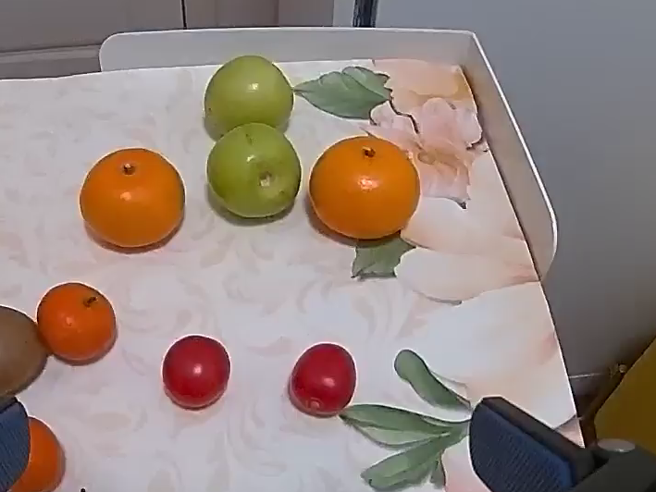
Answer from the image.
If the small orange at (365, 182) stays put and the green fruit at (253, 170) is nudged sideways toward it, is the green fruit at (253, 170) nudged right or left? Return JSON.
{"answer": "right"}
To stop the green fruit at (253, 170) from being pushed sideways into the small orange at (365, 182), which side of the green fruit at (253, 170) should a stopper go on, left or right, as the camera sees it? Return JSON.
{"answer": "right"}
